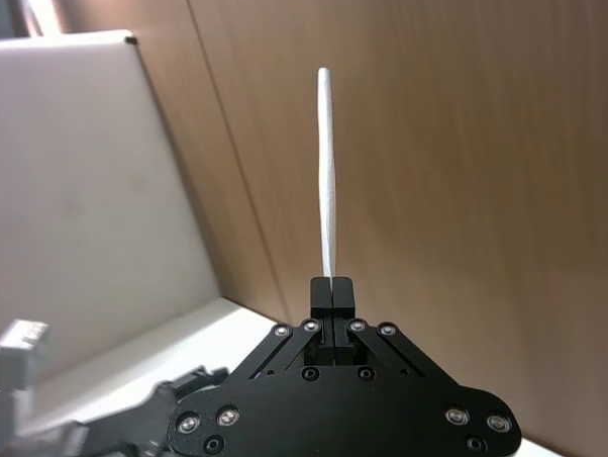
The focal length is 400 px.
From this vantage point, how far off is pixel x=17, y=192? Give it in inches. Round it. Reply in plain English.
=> 31 inches or so.
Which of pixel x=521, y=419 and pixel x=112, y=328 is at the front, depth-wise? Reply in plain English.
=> Pixel x=521, y=419 is nearer the lens.
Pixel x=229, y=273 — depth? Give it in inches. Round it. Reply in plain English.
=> 37 inches from the camera.
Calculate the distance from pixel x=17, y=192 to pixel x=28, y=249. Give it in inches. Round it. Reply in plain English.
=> 5 inches or so.
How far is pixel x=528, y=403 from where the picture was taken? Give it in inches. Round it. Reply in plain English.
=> That's 14 inches.
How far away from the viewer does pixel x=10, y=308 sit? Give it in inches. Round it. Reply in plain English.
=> Roughly 32 inches.
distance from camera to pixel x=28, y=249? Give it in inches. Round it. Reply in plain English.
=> I'd say 32 inches.
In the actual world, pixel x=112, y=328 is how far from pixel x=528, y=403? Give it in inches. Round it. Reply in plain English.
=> 34 inches or so.
